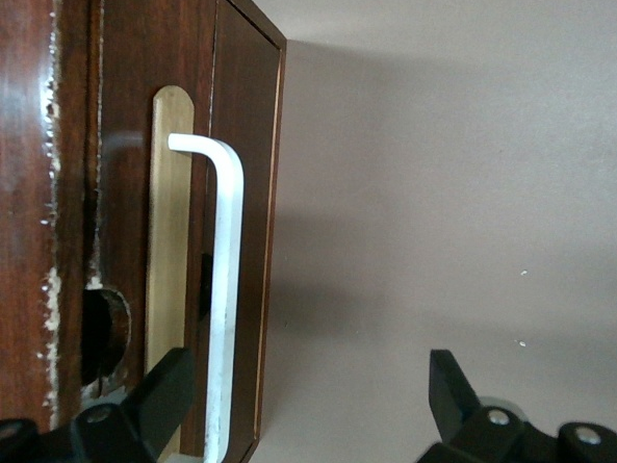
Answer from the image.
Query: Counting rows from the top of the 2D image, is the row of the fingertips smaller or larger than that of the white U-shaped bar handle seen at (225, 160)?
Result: larger
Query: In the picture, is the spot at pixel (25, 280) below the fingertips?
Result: no
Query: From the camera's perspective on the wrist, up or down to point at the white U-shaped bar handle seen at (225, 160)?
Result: up
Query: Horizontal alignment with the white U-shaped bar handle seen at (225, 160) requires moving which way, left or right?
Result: left
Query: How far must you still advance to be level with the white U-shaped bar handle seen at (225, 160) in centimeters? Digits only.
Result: 1.7
